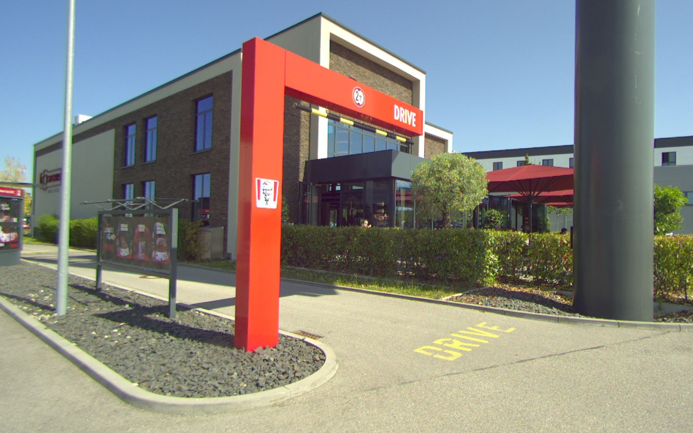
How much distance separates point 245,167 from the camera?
4436mm

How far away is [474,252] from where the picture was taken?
29.2ft

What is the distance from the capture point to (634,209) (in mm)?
6542

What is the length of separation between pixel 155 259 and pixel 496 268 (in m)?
7.26

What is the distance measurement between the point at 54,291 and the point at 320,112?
6.04 m

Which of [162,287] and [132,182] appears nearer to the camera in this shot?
[162,287]

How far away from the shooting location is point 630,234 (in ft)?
21.4

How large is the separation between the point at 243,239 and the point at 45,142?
1363 inches

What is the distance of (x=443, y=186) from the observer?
408 inches

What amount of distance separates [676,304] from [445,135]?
62.2 ft

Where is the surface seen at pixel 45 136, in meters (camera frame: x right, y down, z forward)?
(-22.00, -5.68, 31.35)

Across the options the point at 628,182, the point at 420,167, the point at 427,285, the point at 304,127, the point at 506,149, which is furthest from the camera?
the point at 506,149

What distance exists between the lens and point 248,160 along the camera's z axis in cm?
443

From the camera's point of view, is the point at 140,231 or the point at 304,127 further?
the point at 304,127

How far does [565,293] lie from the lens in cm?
842

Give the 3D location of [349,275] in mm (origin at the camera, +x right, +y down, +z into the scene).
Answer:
(70, 1361, 9971)

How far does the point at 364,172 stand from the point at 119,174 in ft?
45.3

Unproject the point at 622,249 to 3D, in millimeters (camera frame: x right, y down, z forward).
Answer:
(4502, 518, 6530)

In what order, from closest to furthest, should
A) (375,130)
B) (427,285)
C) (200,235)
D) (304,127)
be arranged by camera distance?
(375,130) < (427,285) < (200,235) < (304,127)

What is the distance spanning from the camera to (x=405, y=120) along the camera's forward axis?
6.57 meters

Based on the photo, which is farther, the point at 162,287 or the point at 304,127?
the point at 304,127

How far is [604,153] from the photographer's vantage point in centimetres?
668

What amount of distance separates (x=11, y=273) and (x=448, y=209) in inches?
422
